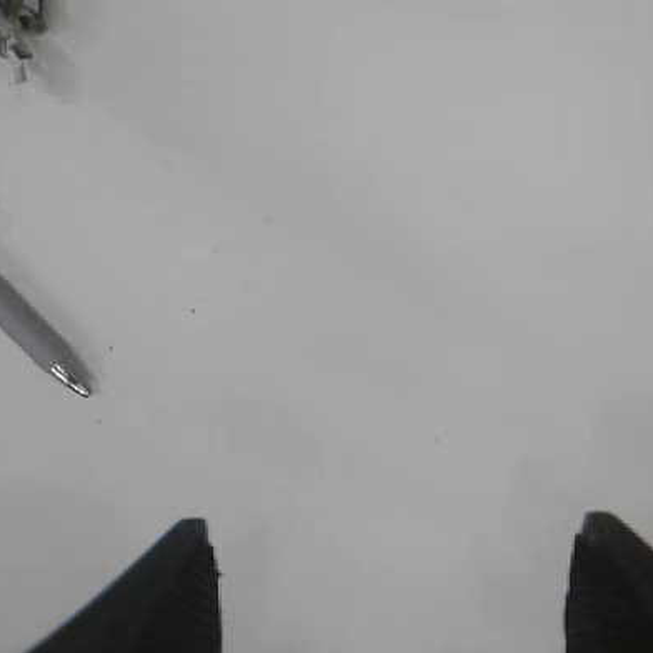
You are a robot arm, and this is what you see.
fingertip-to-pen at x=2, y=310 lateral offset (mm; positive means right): -137
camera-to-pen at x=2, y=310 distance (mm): 298
